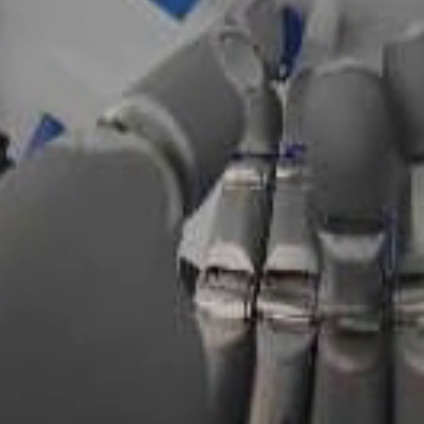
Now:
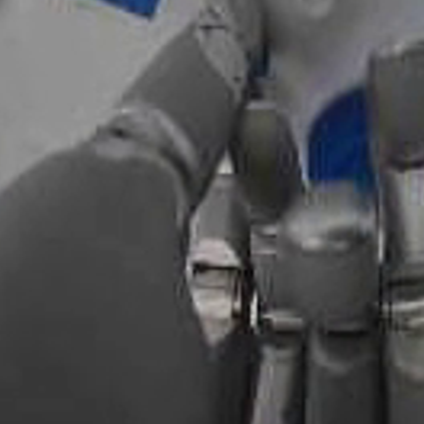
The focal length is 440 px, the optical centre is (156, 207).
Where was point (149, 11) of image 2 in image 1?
[180, 14]
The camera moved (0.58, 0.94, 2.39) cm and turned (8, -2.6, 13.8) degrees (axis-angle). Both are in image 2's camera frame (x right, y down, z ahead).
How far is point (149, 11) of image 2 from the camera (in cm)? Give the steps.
In image 1: (180, 14)
Lens distortion: too large to triangulate
Estimated depth ~ 9.6 cm
